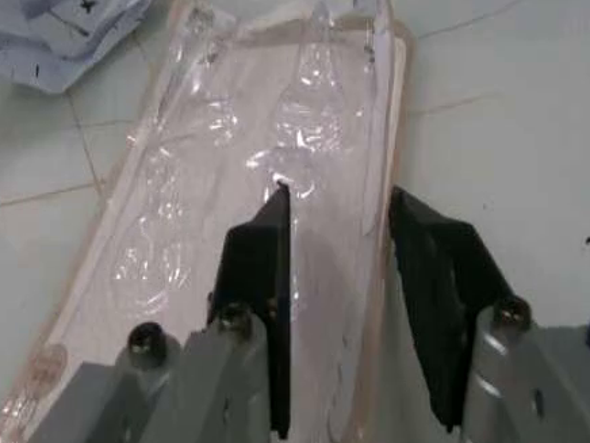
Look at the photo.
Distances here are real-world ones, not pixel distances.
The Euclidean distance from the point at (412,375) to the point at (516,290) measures 33 mm.
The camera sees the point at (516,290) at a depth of 117 mm.
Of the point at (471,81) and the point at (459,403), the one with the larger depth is the point at (471,81).
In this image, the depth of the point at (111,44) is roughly 224 mm.
